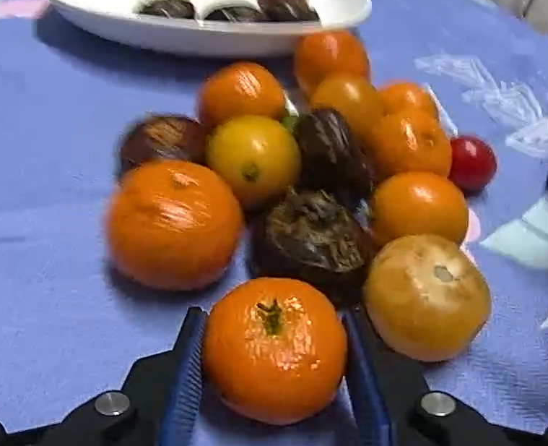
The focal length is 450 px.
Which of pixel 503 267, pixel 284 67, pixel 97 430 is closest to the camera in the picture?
pixel 97 430

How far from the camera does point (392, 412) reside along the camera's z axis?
7.7 cm

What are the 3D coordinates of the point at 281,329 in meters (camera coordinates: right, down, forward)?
(0.002, 0.025, 0.102)

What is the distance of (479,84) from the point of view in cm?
31.5

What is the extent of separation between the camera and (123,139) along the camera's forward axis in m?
0.172

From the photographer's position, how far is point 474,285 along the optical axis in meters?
0.128

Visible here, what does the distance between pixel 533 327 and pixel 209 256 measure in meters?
0.132

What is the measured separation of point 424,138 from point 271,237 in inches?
3.29

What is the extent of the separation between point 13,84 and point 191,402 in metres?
0.216

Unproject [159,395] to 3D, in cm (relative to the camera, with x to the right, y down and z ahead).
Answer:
(-2.2, 3.4, 8.1)

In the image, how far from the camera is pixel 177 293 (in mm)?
146

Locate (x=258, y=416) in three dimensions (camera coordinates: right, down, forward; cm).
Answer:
(-0.4, 4.6, 10.0)

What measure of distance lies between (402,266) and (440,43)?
0.314 metres

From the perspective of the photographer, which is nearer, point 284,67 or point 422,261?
point 422,261

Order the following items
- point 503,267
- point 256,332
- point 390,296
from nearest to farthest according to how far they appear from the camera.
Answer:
point 256,332
point 390,296
point 503,267

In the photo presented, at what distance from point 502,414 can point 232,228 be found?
0.112 metres

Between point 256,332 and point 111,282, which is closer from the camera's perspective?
point 256,332

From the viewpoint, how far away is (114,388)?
0.119m

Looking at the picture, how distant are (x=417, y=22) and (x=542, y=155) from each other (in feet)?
0.680

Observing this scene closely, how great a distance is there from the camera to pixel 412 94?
8.47 inches

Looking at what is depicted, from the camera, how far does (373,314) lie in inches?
5.13

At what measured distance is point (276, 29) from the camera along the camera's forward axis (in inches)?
9.01

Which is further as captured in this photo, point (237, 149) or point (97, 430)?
point (237, 149)
